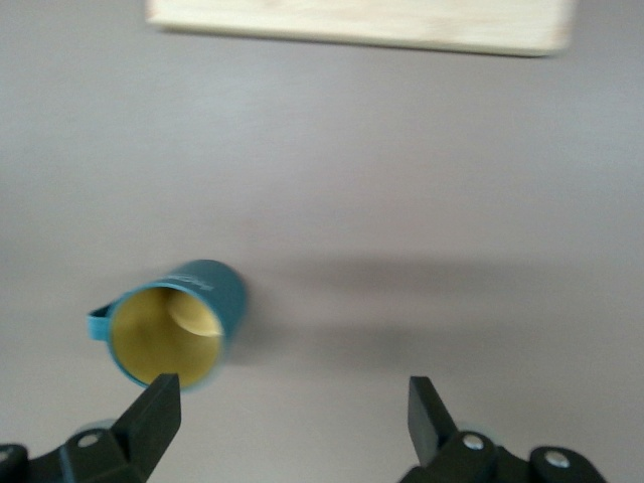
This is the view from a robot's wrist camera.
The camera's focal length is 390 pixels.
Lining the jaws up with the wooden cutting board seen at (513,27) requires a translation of 16.7 centimetres to the right and 21.7 centimetres up.
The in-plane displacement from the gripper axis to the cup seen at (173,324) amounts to 12.2 centimetres to the left and 3.3 centimetres down.
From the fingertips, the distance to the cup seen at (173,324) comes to 21.9 centimetres.
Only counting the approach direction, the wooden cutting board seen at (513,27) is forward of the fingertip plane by 17.6 centimetres.
